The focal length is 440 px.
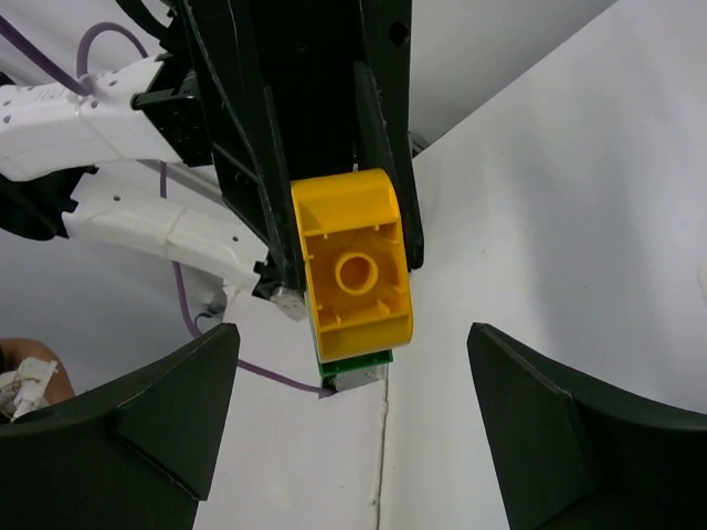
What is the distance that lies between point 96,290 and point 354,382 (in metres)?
1.005

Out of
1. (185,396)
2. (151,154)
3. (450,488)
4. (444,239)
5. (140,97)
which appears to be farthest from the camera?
(444,239)

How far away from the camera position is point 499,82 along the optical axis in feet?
2.137

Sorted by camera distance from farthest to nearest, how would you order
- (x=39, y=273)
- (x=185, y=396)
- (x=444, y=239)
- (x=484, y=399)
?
1. (x=39, y=273)
2. (x=444, y=239)
3. (x=484, y=399)
4. (x=185, y=396)

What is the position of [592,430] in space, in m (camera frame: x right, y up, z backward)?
(0.038, -0.027, -0.072)

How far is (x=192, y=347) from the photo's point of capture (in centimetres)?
11.7

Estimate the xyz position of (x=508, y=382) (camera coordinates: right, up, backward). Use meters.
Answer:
(0.038, -0.029, -0.111)

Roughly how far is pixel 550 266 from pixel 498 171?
15.4 centimetres

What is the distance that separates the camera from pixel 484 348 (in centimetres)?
13.2

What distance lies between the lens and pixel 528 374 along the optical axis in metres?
0.098

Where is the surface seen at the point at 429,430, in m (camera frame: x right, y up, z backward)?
(0.064, -0.152, -0.413)

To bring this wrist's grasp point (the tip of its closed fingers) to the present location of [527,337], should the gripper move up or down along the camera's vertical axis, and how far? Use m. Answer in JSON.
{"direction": "down", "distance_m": 0.036}

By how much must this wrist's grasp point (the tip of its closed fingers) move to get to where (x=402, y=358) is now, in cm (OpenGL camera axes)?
(4.9, -7.7, -33.8)

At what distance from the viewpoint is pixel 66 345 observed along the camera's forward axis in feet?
4.356

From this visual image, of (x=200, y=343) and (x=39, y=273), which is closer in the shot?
(x=200, y=343)

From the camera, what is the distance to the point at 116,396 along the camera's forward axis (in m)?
0.084

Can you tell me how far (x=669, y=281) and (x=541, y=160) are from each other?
0.192 metres

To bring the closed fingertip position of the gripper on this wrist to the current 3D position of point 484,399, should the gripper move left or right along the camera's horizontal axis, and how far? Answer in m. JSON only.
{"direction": "right", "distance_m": 0.040}

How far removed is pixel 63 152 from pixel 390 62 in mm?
311

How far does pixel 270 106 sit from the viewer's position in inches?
5.56

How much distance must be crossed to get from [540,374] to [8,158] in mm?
430

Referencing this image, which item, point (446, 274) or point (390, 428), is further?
point (446, 274)

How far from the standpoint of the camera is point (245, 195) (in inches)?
7.11

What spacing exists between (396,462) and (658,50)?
455 millimetres

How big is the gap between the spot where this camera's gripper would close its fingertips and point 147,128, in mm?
236

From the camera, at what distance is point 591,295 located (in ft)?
1.115

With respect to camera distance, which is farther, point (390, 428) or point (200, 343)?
point (390, 428)
